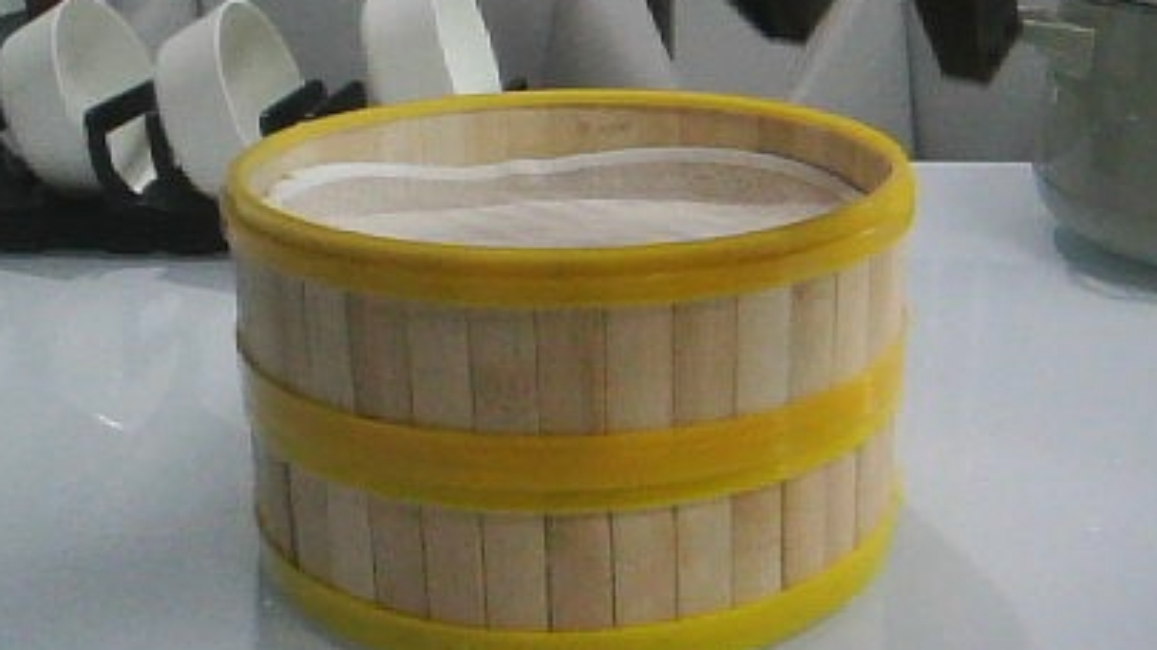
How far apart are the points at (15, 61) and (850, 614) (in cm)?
59.1
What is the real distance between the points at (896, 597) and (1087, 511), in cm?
9.3
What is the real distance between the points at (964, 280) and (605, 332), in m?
0.418
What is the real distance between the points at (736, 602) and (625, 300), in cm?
9.9
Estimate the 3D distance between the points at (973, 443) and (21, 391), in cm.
40.7
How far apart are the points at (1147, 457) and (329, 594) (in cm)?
31.5
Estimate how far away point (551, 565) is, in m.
0.387
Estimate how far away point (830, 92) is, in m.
1.035
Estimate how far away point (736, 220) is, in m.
0.527
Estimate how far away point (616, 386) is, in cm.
36.7
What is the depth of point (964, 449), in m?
0.548
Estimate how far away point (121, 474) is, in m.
0.534
